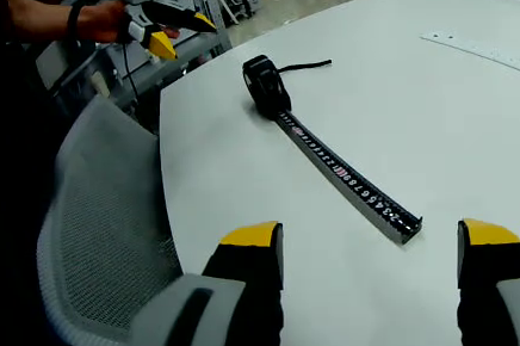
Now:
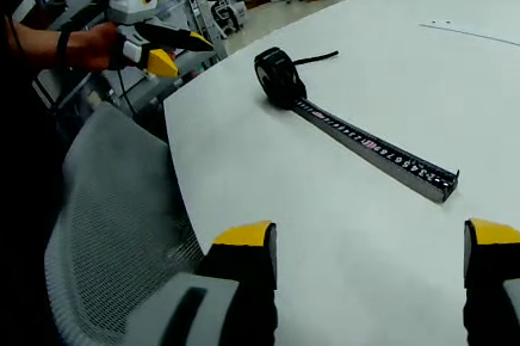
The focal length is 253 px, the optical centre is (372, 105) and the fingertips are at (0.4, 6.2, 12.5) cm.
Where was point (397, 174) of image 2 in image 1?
[362, 209]
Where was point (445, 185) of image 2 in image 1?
[407, 228]
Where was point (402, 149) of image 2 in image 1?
[370, 182]
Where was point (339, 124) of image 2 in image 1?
[315, 145]
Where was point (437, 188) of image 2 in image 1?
[398, 231]
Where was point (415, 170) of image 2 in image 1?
[380, 207]
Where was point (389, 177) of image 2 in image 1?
[355, 209]
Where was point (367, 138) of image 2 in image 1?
[340, 165]
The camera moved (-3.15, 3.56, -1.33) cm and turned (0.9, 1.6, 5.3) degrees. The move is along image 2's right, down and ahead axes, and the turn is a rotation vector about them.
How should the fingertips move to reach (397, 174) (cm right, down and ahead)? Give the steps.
Same point in image 1: (362, 209)
Lens distortion: too large to triangulate
Estimated depth ≈ 24.2 cm
Right of the camera ≈ 2.4 cm
Down from the camera ≈ 6.9 cm
From the fingertips = (right, down, depth) - fingertips = (2.4, 6.9, 24.2) - (0.4, 6.2, 12.5) = (2.0, 0.7, 11.7) cm
Between the fingers? no
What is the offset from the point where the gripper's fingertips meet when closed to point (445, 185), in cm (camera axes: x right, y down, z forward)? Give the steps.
Same point in image 1: (407, 228)
Lens distortion: too large to triangulate
Estimated depth ≈ 21.2 cm
Right of the camera ≈ 6.5 cm
Down from the camera ≈ 7.2 cm
From the fingertips = (right, down, depth) - fingertips = (6.5, 7.2, 21.2) - (0.4, 6.2, 12.5) = (6.1, 1.0, 8.7) cm
Between the fingers? no
